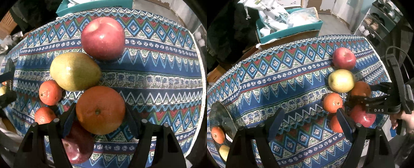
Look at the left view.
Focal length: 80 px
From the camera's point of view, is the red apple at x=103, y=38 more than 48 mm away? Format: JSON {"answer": true}
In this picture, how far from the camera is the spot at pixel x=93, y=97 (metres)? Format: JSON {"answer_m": 0.09}
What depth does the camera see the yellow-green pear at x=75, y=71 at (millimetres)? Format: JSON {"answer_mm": 94}
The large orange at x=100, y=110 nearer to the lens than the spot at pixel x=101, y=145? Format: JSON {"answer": true}
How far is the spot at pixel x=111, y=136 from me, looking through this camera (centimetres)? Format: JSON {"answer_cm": 12}
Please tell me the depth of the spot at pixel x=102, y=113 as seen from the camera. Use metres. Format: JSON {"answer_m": 0.08}
